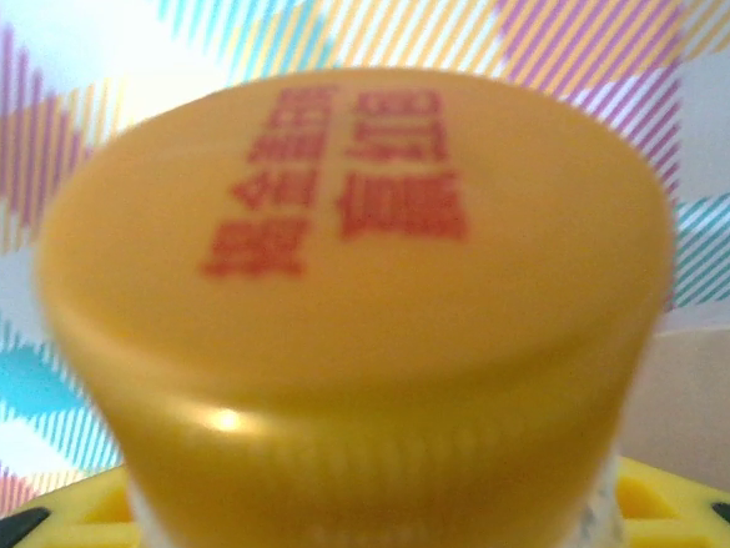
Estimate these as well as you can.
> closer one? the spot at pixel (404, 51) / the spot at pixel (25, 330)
The spot at pixel (404, 51).
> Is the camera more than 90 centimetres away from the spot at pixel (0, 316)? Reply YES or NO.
NO.
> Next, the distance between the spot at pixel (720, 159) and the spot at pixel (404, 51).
19.6 centimetres.
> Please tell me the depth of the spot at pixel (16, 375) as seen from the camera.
46.3 centimetres.
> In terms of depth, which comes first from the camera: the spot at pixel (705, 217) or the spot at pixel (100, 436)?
The spot at pixel (705, 217).
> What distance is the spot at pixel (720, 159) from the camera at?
28.4 centimetres.
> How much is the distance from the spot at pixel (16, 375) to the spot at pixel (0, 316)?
7.7 centimetres.
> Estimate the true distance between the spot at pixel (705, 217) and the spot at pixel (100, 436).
56.9 centimetres.
